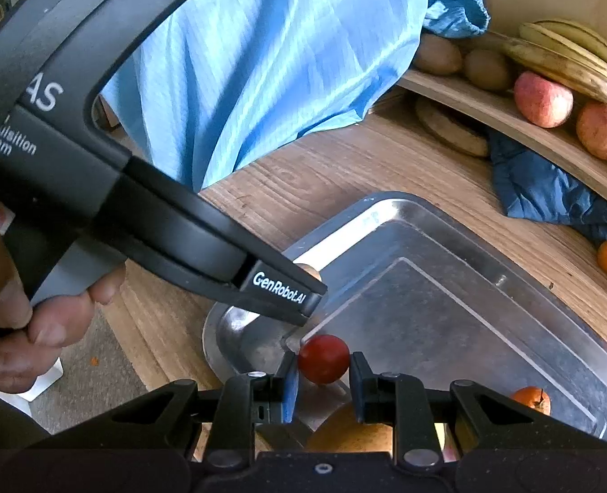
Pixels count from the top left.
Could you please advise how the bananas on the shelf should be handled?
Gently, to avoid bruising them.
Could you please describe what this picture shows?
A hand-held black gripper is being used over a metal tray on a wooden surface, with blue fabric and a shelf of produce in the background.
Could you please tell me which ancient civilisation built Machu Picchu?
Machu Picchu was built by the Inca civilisation.
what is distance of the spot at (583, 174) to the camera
0.222 meters.
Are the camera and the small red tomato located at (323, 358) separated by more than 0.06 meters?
Yes.
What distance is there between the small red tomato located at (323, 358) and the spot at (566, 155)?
0.292 meters.
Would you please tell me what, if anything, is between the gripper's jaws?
A small, round red item that looks like a cherry tomato is between the jaws.
